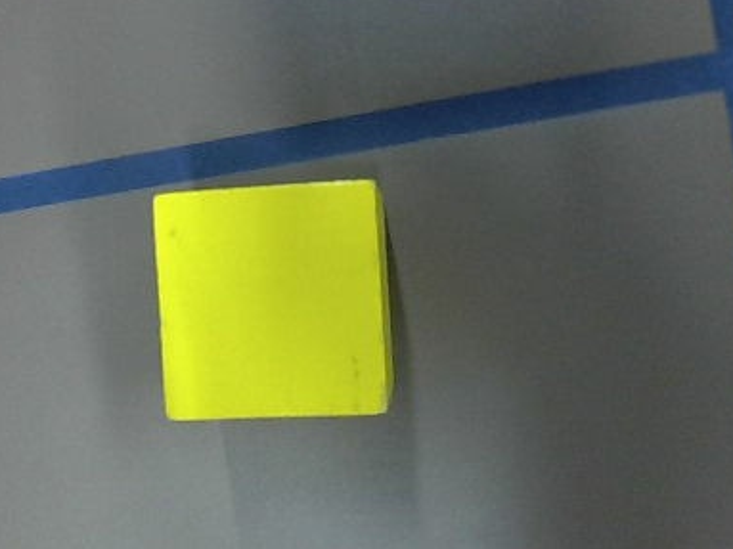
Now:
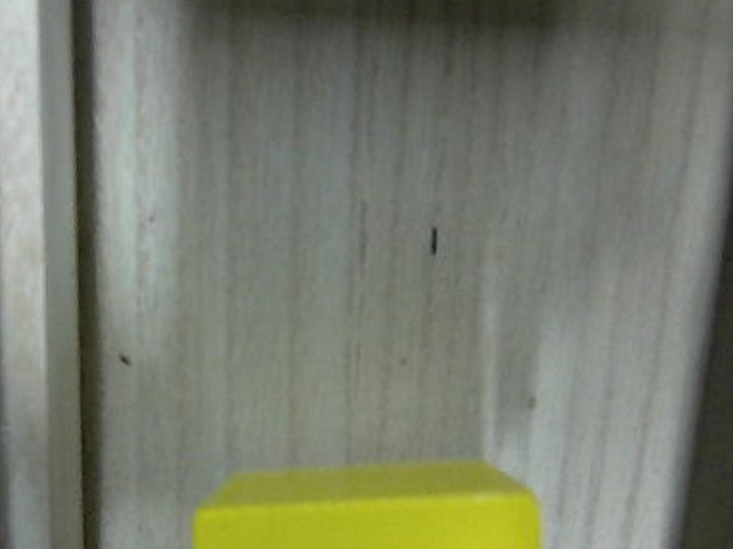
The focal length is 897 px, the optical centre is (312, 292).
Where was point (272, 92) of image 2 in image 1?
out of view
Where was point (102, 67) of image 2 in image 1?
out of view
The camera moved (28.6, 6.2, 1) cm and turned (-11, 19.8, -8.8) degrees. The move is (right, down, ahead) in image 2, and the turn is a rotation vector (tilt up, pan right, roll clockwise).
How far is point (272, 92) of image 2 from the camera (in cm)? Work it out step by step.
Same point in image 1: out of view, so can't triangulate
Estimated depth ≈ 17.1 cm
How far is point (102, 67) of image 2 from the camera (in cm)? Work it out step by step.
Same point in image 1: out of view, so can't triangulate
Estimated depth ≈ 16.5 cm
